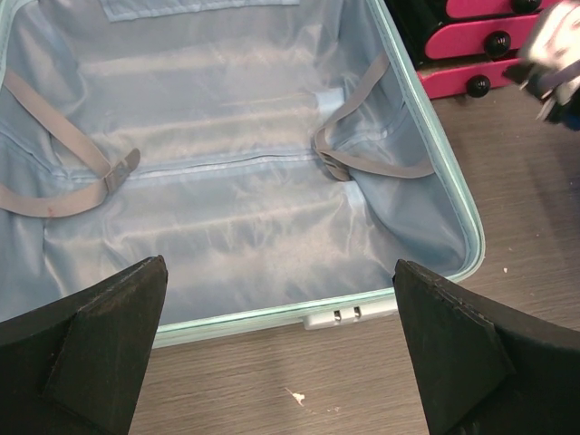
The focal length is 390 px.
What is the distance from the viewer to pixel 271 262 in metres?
0.418

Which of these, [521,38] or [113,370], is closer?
[113,370]

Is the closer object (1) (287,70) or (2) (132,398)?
(2) (132,398)

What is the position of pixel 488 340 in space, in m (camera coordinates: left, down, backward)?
(-0.041, 0.025, -0.080)

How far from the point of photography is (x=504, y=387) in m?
0.075

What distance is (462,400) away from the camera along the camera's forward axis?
9.3 centimetres

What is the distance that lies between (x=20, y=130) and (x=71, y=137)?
1.94 inches

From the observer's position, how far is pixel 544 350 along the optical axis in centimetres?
6.4

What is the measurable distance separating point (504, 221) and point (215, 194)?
35.3 centimetres

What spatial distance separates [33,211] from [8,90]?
0.414 ft

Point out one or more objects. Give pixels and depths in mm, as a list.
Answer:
- small combination lock [338,316]: 322 mm

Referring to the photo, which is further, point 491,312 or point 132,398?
point 132,398

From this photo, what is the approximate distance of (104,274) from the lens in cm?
39.4

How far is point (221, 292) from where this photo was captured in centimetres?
40.4

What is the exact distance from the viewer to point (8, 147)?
37.2cm

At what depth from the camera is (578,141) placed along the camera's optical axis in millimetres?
547

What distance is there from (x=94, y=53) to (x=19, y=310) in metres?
0.341

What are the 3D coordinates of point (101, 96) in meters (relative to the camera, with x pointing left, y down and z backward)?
(0.244, -0.157, -0.501)
